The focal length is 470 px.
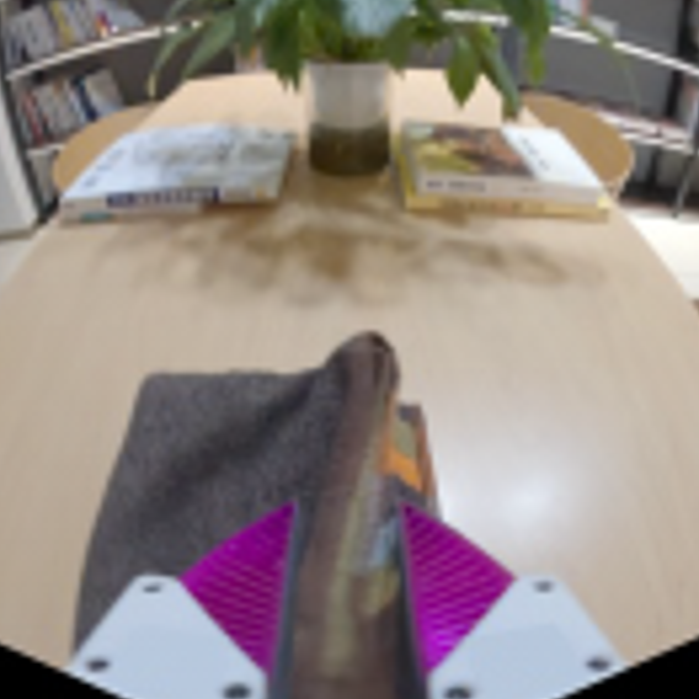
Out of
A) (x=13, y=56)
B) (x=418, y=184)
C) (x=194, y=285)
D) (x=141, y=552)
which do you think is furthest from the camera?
(x=13, y=56)

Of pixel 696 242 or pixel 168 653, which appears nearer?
pixel 168 653

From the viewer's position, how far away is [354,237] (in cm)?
41.8

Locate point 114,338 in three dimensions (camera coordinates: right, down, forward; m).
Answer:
(-0.183, -0.007, 0.333)

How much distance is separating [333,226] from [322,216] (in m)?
0.023

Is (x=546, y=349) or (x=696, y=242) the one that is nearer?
(x=546, y=349)

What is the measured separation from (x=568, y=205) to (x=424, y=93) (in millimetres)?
451

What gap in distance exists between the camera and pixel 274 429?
9.13 inches

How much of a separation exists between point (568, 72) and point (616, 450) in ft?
7.228

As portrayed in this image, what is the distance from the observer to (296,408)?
0.238 meters

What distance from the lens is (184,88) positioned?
0.850 m

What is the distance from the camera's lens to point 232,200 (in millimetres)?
440

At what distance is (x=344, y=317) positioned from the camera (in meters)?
0.346

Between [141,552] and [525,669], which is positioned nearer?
[525,669]

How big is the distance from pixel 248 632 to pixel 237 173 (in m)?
0.447

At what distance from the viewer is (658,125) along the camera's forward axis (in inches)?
65.24

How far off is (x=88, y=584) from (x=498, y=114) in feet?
2.612

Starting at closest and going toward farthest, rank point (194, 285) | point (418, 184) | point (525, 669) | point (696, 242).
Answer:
point (525, 669) < point (194, 285) < point (418, 184) < point (696, 242)

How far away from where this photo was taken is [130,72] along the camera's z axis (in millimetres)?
1675

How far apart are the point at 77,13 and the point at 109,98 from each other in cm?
46.8

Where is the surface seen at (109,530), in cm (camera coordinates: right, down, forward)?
(-12.1, 9.4, 20.2)

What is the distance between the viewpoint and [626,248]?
0.411 m

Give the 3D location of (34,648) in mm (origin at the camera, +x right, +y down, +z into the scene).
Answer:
(-174, 172, 169)
